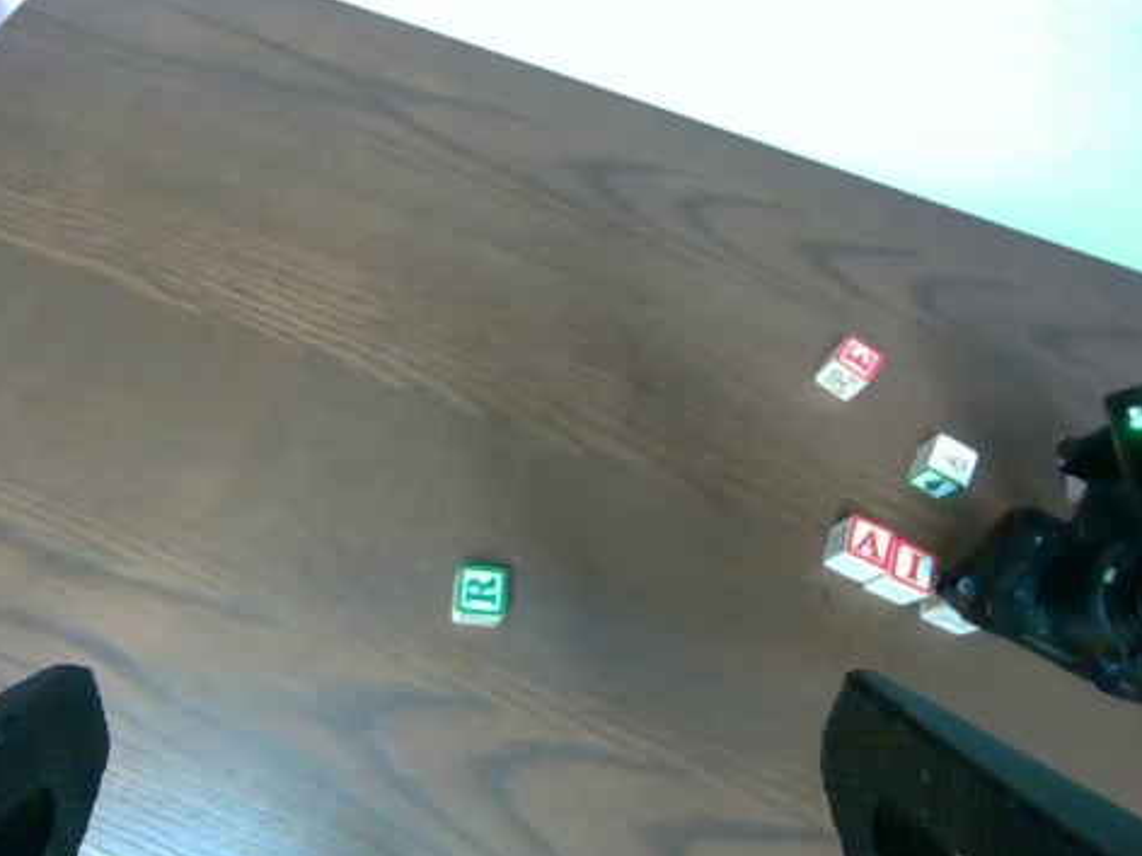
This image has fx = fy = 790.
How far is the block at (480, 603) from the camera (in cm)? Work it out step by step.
Real size ≈ 3.7 cm
Endpoints: (477, 626), (486, 563)
Size in the image = √((486 − 477)² + (626 − 563)²) = 64 px
Distance from the camera = focal length × real size / size in the image = 790 × 3.7 / 64 = 45.7 cm
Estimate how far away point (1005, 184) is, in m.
0.656
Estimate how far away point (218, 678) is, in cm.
47.0
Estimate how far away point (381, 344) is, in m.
0.573
